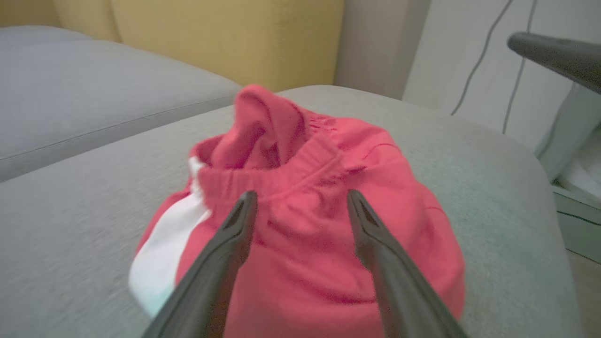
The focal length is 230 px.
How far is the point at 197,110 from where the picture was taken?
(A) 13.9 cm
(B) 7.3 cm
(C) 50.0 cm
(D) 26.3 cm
(C)

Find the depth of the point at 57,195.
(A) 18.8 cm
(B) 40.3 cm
(A)

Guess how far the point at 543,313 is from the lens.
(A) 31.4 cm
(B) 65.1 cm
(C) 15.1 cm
(C)

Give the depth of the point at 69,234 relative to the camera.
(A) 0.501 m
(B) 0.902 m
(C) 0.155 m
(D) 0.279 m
(C)

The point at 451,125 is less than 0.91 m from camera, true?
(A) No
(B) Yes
(B)

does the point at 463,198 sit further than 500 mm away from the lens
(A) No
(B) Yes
(A)

